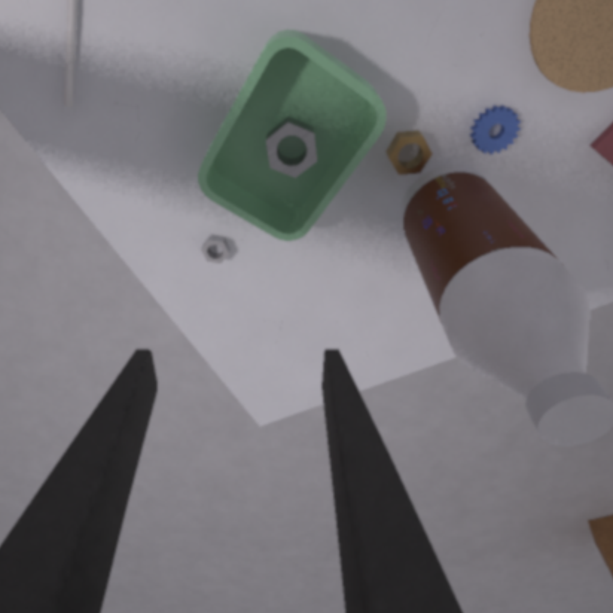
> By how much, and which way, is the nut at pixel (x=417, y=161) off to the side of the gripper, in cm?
Right by 10.9 cm.
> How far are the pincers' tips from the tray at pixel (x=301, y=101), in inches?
9.5 in.
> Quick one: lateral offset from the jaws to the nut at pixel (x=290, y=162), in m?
Right by 0.021 m.
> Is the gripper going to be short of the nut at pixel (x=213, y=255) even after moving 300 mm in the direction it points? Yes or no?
No.
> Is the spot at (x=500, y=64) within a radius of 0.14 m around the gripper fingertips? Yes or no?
No.
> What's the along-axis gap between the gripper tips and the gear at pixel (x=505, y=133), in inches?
9.1 in.
